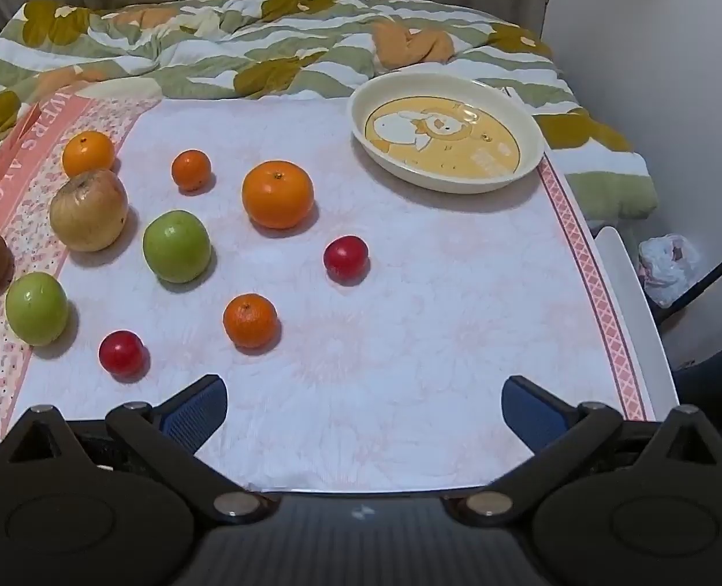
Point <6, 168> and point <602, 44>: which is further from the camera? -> I'd go with point <602, 44>.
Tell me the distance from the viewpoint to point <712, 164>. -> The camera is 60.6 centimeters from point <712, 164>.
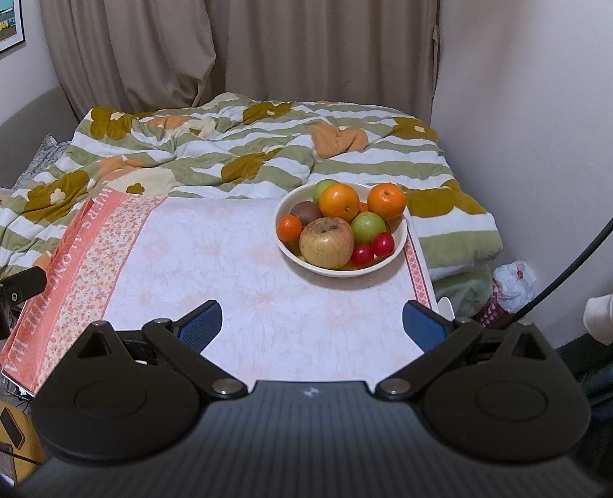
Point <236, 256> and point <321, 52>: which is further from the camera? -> I'd go with point <321, 52>.
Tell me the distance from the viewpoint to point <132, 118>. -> The camera is 100.4 centimeters from point <132, 118>.
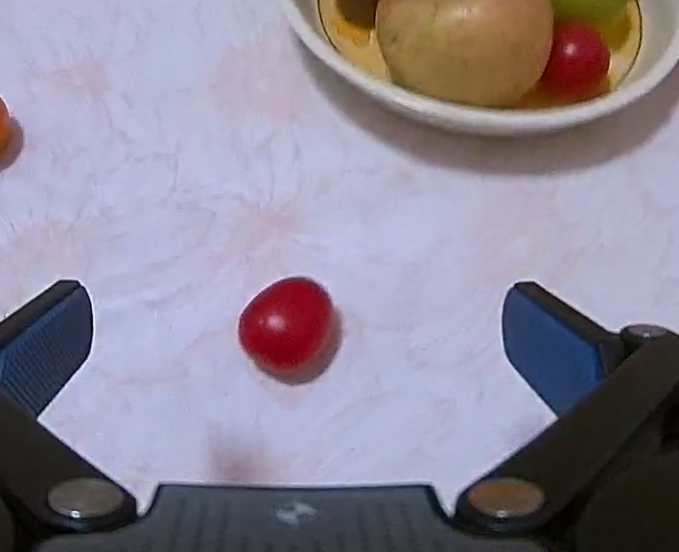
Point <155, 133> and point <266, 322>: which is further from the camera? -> I'd go with point <155, 133>.
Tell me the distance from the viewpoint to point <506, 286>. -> The camera is 27.0 centimeters from point <506, 286>.
